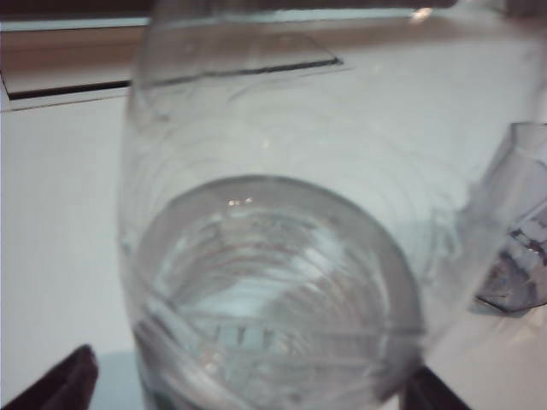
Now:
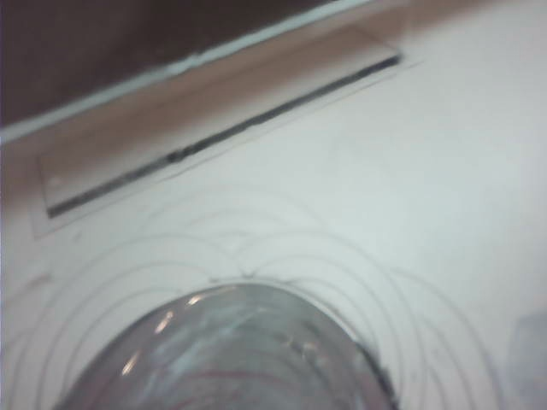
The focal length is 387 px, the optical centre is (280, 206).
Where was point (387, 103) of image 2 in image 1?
[326, 87]
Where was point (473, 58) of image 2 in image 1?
[390, 74]
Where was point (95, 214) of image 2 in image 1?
[61, 108]
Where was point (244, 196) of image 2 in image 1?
[208, 122]
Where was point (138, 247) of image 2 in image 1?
[107, 139]
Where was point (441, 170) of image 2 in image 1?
[363, 135]
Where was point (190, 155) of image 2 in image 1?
[157, 84]
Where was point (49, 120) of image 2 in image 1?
[11, 29]
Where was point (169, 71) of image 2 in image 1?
[139, 19]
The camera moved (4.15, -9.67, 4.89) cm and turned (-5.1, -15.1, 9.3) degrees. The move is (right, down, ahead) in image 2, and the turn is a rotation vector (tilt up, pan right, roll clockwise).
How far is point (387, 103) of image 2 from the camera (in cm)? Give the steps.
Match in image 1: (326, 87)
Lens distortion: small
Corrected for the turn = (326, 87) rotated by (5.1, 15.1, -9.3) degrees = (413, 24)
Disparity in y = 24 - 103 = -79 px
Pixels from centre = 24 - 206 = -182 px
Depth = (focal length * move down - pixels from centre * move ahead) / disparity = (387 * (-9.67) - (-182) * 4.89) / (-79) = (-3742.29 - (-889.98)) / (-79) = -2852.31 / (-79) = 36.1 cm
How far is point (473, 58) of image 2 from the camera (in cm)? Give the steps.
Match in image 1: (390, 74)
Lens distortion: small
Corrected for the turn = (390, 74) rotated by (5.1, 15.1, -9.3) degrees = (488, -12)
Disparity in y = -12 - 58 = -70 px
Pixels from centre = -12 - 206 = -218 px
Depth = (focal length * move down - pixels from centre * move ahead) / disparity = (387 * (-9.67) - (-218) * 4.89) / (-70) = (-3742.29 - (-1066.02)) / (-70) = -2676.27 / (-70) = 38.2 cm
